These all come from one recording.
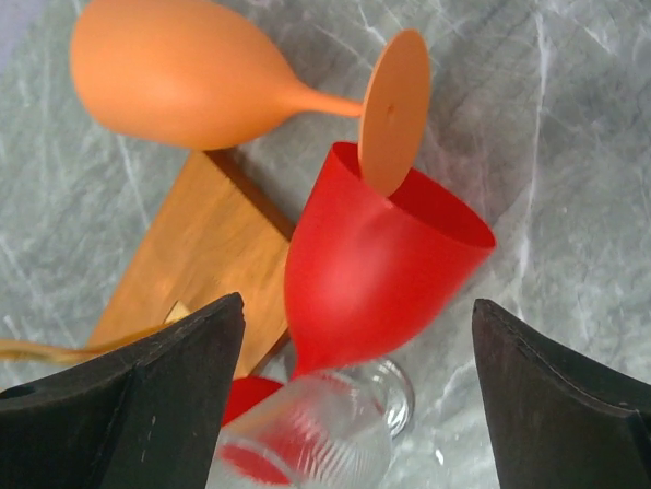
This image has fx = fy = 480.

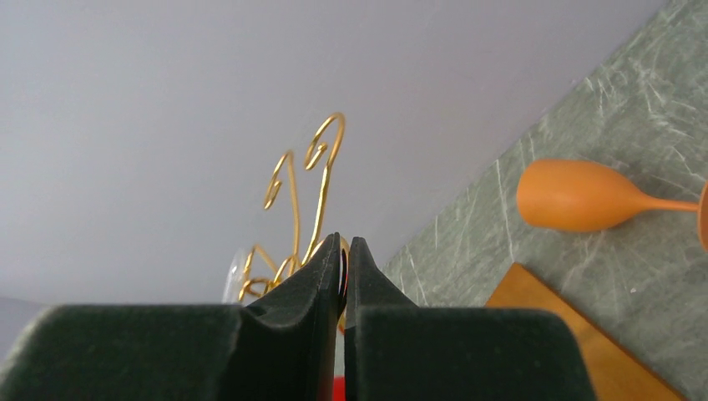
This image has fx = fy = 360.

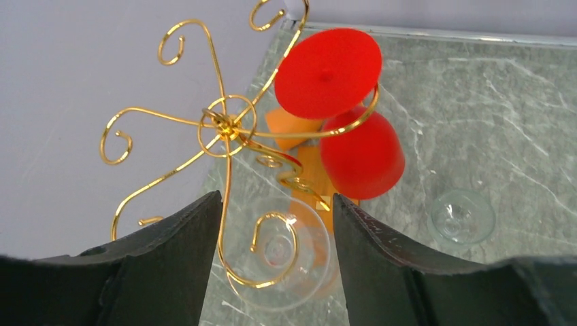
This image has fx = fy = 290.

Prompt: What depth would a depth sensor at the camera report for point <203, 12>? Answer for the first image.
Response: ~23.7 cm

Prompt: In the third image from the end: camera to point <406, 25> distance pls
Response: ~24.4 cm

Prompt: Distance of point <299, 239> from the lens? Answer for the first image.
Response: ~21.5 cm

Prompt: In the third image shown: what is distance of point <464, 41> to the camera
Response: ~53.9 cm

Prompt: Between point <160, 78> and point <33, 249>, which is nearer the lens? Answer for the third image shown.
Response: point <33, 249>

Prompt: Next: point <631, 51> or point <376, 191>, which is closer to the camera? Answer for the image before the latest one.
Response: point <631, 51>

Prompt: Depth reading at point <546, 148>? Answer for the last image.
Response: ~43.5 cm

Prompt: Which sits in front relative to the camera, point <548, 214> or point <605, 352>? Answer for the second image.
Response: point <605, 352>

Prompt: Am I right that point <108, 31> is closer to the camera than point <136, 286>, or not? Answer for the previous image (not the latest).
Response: yes

